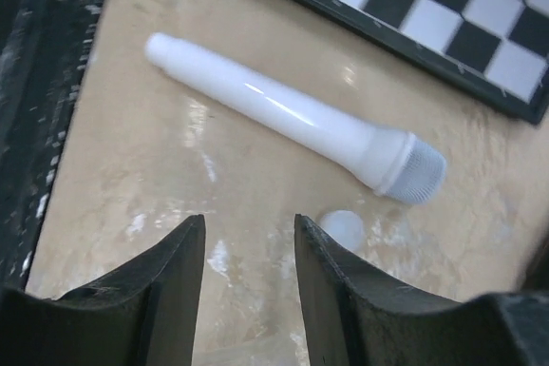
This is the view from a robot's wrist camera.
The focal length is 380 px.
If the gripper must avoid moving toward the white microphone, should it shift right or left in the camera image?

left

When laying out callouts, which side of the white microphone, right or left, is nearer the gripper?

left

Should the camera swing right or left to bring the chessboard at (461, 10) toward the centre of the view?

right

